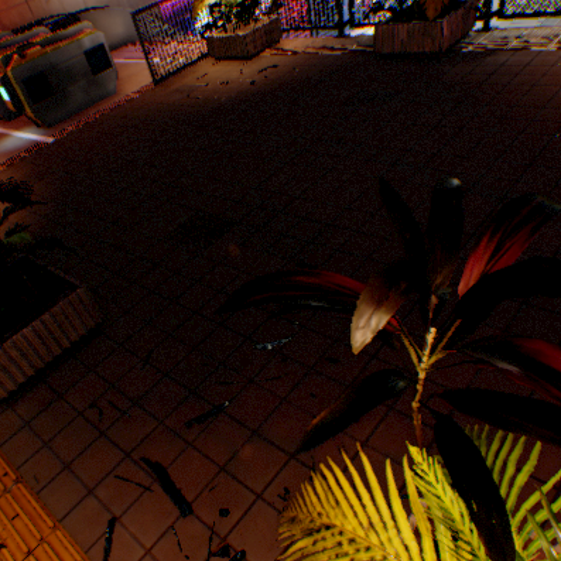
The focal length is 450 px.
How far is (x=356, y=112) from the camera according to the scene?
20.3 feet

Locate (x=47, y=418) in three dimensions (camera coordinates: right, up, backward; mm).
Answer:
(-1675, -989, -2994)

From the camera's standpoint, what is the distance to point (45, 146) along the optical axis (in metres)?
7.70

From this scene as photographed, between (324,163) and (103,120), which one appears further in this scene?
(103,120)

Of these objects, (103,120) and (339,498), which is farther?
(103,120)

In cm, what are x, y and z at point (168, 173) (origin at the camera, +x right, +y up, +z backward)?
(-146, 134, -588)

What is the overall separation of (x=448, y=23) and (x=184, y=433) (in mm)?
6632

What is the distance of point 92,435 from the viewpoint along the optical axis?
9.24ft

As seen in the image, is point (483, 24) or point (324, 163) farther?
point (483, 24)

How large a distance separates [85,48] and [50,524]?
876 cm

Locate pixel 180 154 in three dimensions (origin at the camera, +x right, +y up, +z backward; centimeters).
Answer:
(-139, 167, -627)

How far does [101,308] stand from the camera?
3.90 m

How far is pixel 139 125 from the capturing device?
24.9 ft

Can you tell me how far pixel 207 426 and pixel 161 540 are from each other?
0.72 m

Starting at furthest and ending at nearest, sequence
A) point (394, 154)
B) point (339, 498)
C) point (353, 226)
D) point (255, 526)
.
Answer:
point (394, 154)
point (353, 226)
point (255, 526)
point (339, 498)

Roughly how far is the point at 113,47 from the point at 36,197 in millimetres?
8235

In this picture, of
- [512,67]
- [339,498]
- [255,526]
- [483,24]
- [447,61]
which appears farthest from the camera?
[483,24]

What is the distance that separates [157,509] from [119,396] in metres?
0.96

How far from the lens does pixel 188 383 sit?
305cm

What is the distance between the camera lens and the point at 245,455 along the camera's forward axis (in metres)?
2.54

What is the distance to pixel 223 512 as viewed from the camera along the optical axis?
229 cm

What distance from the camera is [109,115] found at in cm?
836

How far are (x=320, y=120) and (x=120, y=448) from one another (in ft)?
16.1
